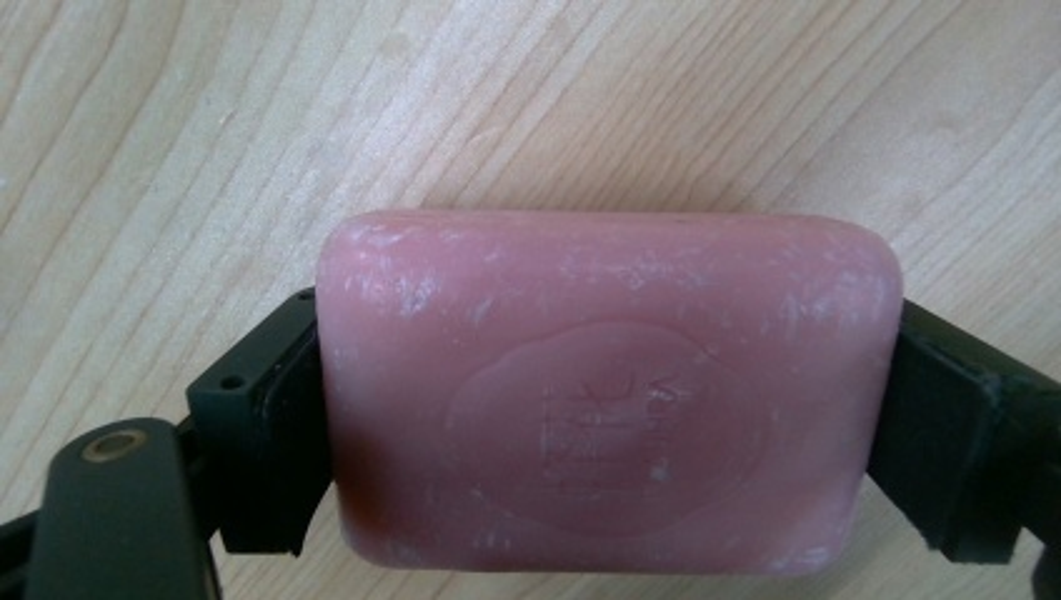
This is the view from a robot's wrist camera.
What is the longest measurement of the pink soap bar?
Answer:
8 cm
How wide is the pink soap bar, so I know how far to open the claw?
Answer:
5 cm
